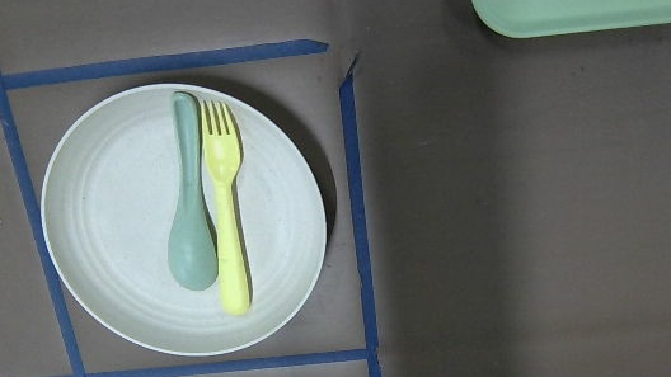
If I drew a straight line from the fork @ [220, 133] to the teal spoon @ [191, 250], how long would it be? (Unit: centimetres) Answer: Approximately 9.0 centimetres.
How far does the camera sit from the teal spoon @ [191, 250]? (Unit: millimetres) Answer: Approximately 434 millimetres.
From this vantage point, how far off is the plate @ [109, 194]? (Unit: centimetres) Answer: Approximately 43.5 centimetres.
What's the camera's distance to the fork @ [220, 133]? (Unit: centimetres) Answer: Approximately 40.7 centimetres.
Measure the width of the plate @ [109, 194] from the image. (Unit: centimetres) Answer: Approximately 20.0 centimetres.
